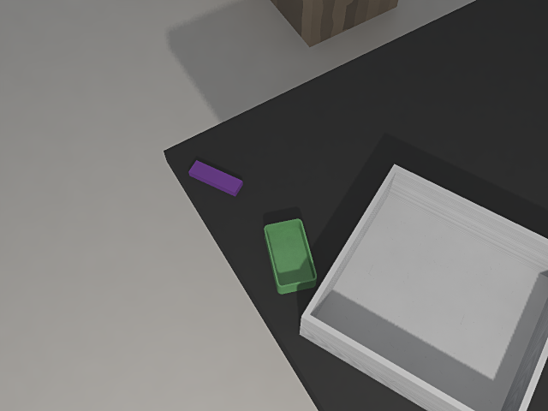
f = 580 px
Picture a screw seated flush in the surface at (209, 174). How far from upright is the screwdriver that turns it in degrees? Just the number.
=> 0
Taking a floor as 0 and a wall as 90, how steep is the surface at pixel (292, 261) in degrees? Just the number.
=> 0
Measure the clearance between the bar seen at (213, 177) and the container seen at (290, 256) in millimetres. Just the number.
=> 65
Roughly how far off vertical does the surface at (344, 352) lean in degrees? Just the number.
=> 0
